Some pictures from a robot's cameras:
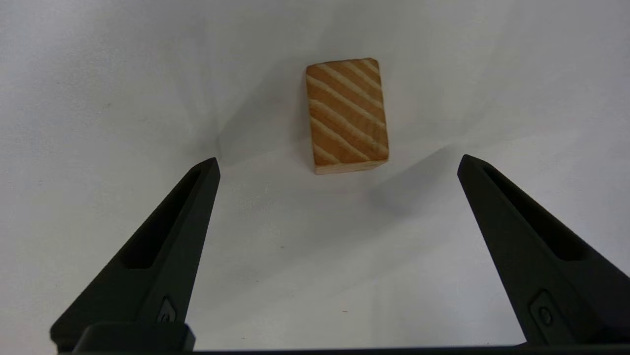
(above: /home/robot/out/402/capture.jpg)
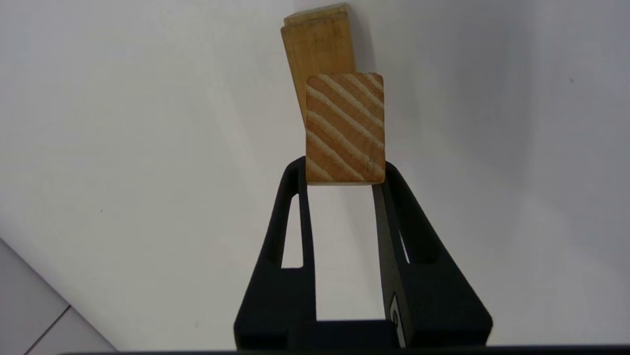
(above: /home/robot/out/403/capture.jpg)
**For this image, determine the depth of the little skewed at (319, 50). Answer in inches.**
5.3 inches.

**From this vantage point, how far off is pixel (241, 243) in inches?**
10.8 inches.

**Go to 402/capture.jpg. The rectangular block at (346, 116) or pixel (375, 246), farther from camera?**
Pixel (375, 246).

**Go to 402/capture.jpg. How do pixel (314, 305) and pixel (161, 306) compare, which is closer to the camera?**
Pixel (161, 306).

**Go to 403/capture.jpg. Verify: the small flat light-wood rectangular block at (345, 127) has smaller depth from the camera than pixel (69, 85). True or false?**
True.

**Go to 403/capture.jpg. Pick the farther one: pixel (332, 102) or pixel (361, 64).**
Pixel (361, 64).

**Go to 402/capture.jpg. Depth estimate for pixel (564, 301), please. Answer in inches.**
2.8 inches.

